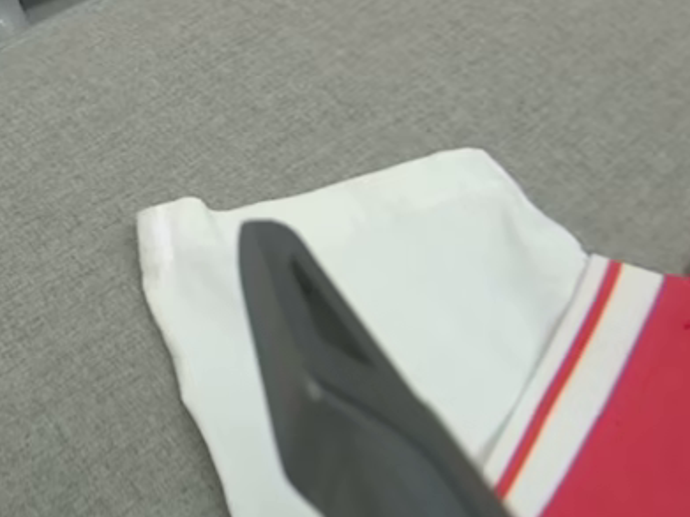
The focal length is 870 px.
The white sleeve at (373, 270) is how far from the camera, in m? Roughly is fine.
0.26 m
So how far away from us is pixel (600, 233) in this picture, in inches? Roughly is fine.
12 in
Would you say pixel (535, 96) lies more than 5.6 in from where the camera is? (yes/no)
yes
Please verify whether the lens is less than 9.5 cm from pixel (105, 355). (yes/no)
no
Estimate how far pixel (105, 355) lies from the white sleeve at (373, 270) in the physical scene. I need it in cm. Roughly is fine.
8 cm
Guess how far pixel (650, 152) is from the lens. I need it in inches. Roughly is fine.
13 in
